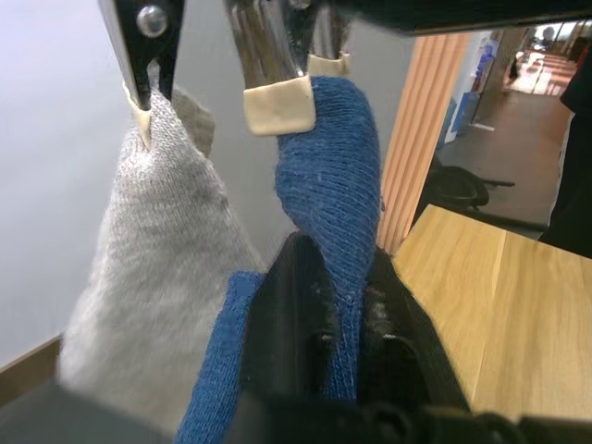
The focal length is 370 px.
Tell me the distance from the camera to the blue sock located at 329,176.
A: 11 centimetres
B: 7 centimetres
B: 7 centimetres
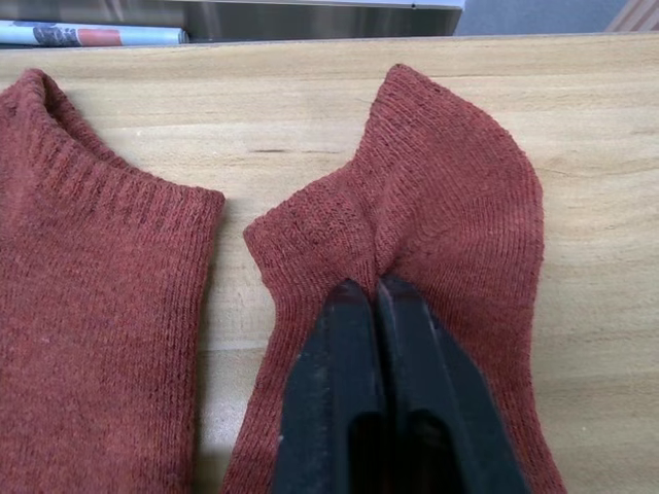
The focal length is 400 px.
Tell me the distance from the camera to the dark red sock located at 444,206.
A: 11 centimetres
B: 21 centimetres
A: 11 centimetres
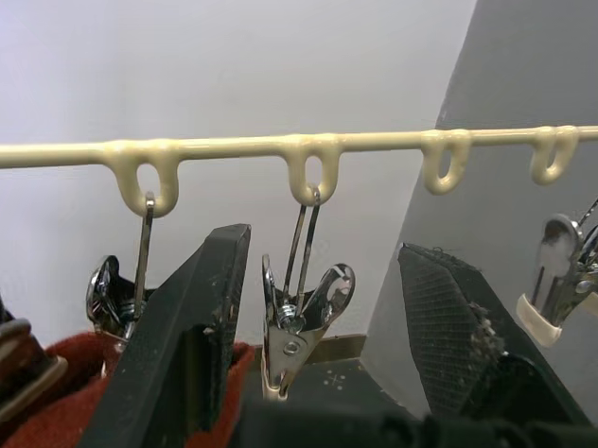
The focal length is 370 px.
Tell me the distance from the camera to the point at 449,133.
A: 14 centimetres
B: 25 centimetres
A: 14 centimetres
